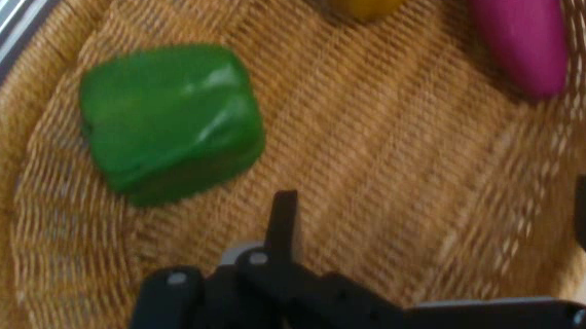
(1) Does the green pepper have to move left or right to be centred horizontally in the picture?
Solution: Right
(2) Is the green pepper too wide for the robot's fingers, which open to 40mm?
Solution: Yes
